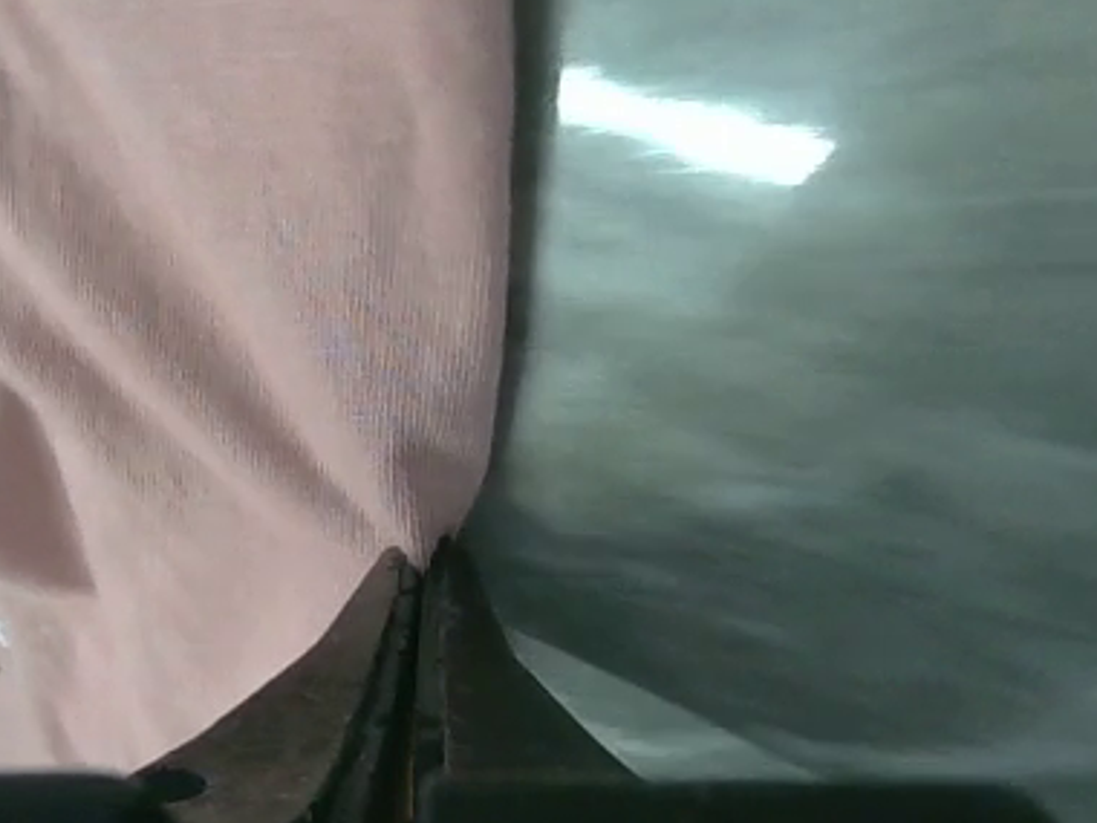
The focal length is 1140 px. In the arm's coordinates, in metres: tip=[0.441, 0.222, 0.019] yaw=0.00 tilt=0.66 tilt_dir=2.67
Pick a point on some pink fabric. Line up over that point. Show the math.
Pink fabric: pixel (50, 93)
Spot straight below the gripper: (434, 567)
Gap right in the picture ≈ -0.061 m
Gap up in the picture ≈ 0.053 m
Picture right, in the arm's axes = (cos(yaw), sin(yaw)) = (cos(0.00), sin(0.00)) = (1.000, 0.000)
Picture up, in the arm's axes = (-sin(yaw), cos(yaw)) = (0.000, 1.000)
Move = gap right * picture right + gap up * picture up = -0.061 * (1.000, 0.000) + 0.053 * (0.000, 1.000) = (-0.061, 0.053) m
Goal = tip + move = (0.441, 0.222) + (-0.061, 0.053) = (0.380, 0.275) m
Length of the move = sqrt((-0.061)^2 + 0.053^2) = 0.081 m
Lined up before moving (within 0.02 m)? 0.081 >= 0.02, so no
